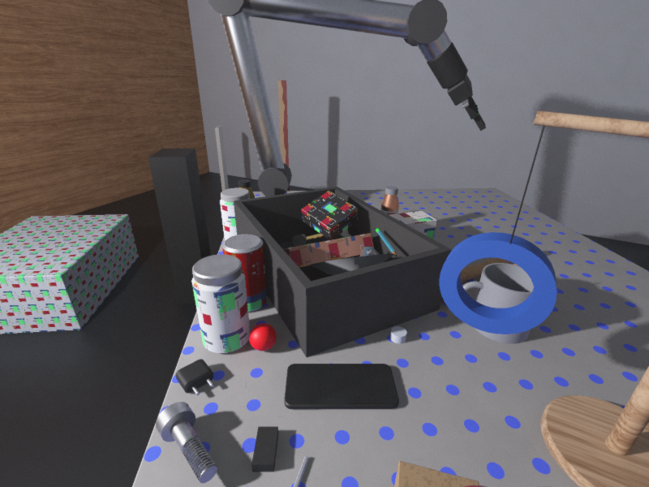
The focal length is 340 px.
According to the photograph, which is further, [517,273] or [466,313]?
[517,273]

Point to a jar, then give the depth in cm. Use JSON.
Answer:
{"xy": [221, 303], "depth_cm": 46.4}

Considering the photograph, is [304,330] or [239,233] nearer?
[304,330]

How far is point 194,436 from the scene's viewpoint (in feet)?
1.195

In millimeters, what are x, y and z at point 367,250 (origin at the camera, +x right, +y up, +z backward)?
(84, -13, -665)

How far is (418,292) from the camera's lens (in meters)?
0.564

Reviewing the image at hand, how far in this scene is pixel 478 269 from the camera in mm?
699

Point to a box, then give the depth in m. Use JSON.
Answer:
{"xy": [329, 215], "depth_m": 0.705}

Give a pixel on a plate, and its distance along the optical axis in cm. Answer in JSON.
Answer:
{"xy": [350, 263], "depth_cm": 58.0}

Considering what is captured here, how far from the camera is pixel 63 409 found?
1.291 metres

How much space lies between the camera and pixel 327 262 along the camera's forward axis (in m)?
0.584

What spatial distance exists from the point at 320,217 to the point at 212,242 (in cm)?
205.1

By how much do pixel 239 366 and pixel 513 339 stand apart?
41.5cm

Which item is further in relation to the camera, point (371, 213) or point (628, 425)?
point (371, 213)

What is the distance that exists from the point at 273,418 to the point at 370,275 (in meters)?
0.223

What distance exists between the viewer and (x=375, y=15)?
2.432ft

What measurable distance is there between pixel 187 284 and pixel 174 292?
0.215 metres

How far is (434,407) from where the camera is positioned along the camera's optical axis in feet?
1.416

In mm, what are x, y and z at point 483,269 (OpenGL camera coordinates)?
(256, -42, -554)

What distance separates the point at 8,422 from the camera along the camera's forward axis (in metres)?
1.240
